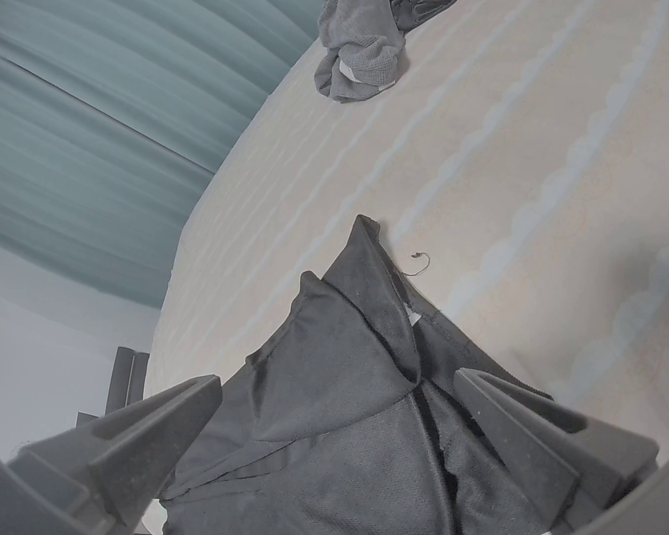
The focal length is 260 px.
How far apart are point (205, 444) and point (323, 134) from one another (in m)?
0.481

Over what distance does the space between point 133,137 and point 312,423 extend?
5.716 ft

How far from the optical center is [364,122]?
0.971ft

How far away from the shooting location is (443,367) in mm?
137

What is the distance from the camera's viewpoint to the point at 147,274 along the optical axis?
1.858 meters

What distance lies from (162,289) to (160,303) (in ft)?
0.735

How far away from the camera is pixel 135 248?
65.25 inches

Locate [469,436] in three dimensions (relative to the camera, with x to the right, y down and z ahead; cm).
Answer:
(6.5, 8.3, 10.4)

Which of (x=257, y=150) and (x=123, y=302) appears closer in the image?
(x=257, y=150)

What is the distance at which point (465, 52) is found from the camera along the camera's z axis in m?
0.203

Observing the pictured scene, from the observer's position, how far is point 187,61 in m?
0.972

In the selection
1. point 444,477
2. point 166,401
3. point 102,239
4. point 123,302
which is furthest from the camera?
point 123,302

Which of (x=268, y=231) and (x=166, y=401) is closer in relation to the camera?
(x=166, y=401)

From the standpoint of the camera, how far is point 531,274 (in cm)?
11.9

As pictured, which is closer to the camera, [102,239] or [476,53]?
[476,53]

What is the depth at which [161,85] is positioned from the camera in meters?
1.010

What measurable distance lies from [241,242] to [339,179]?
256 mm

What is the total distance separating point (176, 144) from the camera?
4.136ft

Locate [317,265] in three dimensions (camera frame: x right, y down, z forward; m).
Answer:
(-0.017, -0.002, 0.262)

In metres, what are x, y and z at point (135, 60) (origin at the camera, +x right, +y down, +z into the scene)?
(-1.045, -1.061, 0.866)

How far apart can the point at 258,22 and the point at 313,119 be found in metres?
1.139

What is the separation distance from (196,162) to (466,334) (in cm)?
168.2

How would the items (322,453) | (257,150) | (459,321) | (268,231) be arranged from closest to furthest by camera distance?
(459,321) < (322,453) < (268,231) < (257,150)
